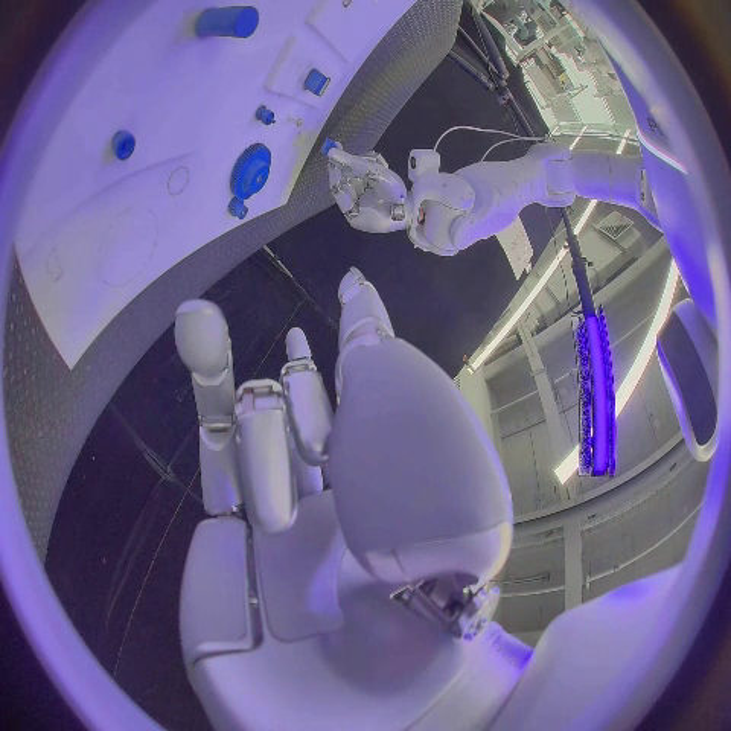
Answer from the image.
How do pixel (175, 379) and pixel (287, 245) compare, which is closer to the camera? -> pixel (175, 379)
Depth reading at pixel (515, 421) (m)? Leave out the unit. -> 2.456
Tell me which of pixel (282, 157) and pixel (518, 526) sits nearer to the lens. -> pixel (282, 157)
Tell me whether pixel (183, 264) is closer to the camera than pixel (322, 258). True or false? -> True.
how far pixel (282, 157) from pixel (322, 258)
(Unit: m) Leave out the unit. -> 0.750
